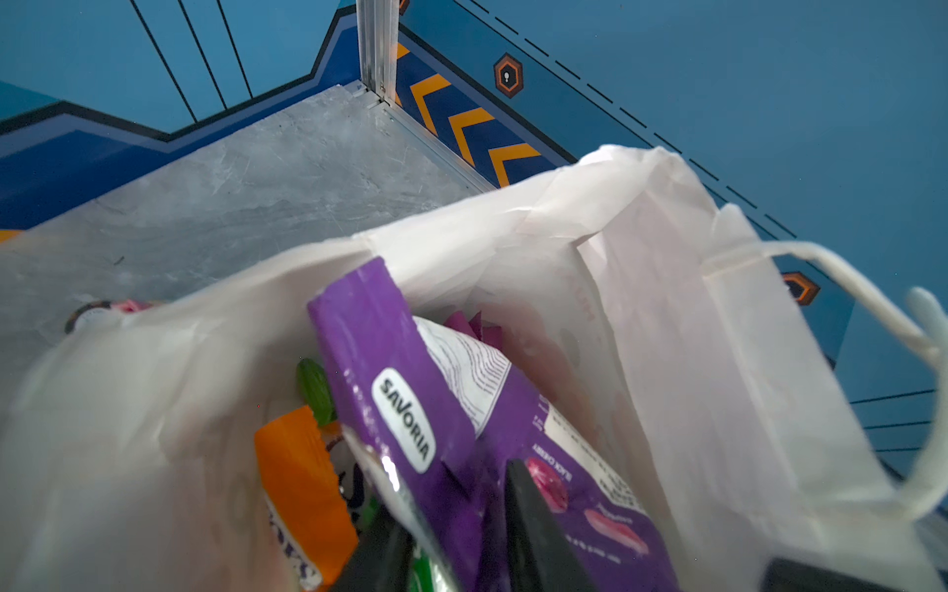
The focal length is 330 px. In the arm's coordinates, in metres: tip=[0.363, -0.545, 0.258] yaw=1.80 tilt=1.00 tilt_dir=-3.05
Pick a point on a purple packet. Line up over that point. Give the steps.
Purple packet: pixel (410, 369)
Spot straight below the gripper: (459, 482)
Offset right in the picture ≈ -0.017 m
Offset up in the picture ≈ 0.023 m
Picture right, in the arm's axes = (cos(yaw), sin(yaw)) = (cos(1.80), sin(1.80)) = (-0.227, 0.974)
Picture up, in the arm's axes = (-sin(yaw), cos(yaw)) = (-0.974, -0.227)
Move = offset right × picture right + offset up × picture up = -0.017 × (-0.227, 0.974) + 0.023 × (-0.974, -0.227) = (-0.019, -0.022) m
New position = tip + move = (0.363, -0.545) + (-0.019, -0.022) = (0.344, -0.567) m
Length of the move = √((-0.019)² + (-0.022)²) = 0.029 m
Lined up already (within 0.02 m)? 0.029 ≥ 0.02, so no
